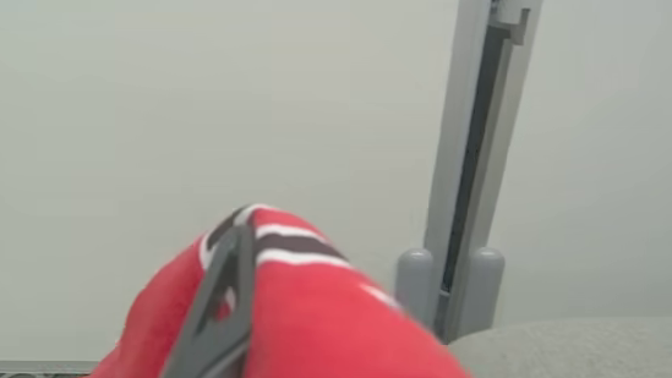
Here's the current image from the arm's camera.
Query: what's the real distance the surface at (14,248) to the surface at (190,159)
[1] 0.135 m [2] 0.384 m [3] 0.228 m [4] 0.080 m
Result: 3
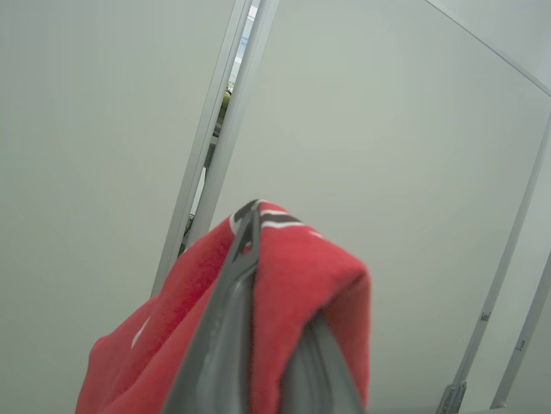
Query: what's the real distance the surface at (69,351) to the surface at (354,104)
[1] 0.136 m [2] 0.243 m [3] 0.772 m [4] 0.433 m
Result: 3
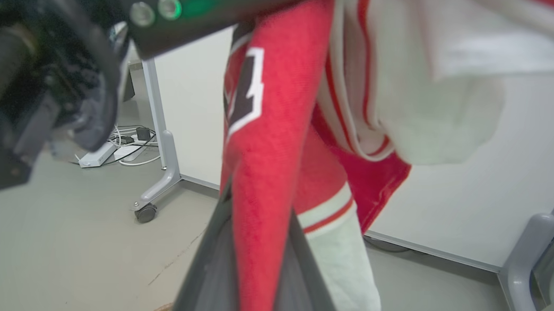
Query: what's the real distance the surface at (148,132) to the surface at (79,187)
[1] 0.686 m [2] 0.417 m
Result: 2
